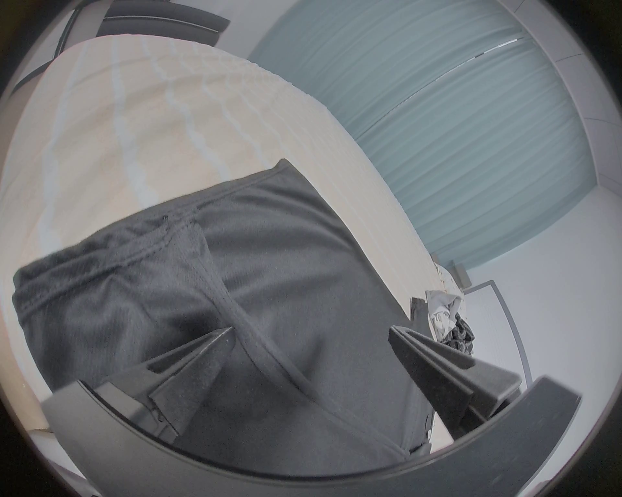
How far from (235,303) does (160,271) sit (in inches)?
2.11

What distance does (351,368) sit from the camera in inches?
6.06

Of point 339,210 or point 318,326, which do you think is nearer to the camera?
point 318,326

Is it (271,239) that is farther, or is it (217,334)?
(271,239)

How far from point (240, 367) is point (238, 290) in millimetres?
53

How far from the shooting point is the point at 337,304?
0.183m

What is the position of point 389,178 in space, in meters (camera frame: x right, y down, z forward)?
(0.710, -0.623, 1.342)

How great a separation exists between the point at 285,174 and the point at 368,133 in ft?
4.795

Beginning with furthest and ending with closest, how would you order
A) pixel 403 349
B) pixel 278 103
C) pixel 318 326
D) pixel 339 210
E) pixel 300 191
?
pixel 278 103, pixel 339 210, pixel 300 191, pixel 318 326, pixel 403 349

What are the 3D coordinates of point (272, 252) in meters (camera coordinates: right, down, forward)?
(-0.033, 0.004, 0.150)

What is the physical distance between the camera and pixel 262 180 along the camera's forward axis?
17.9 cm

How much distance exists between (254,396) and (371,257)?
0.283m

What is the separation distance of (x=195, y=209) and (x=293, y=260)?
3.89 inches

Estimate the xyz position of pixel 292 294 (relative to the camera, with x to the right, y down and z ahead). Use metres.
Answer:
(-0.015, 0.041, 0.147)

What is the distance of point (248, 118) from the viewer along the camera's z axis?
0.734ft

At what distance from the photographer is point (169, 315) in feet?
0.248

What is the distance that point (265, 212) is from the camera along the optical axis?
0.163 m

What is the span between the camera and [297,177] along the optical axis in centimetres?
21.8

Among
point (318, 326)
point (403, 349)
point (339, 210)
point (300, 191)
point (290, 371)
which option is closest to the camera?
point (403, 349)

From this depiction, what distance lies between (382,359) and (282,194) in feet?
0.842

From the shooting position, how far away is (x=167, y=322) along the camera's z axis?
73 mm

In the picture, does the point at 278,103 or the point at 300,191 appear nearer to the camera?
the point at 300,191

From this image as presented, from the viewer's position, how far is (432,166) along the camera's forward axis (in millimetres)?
1129
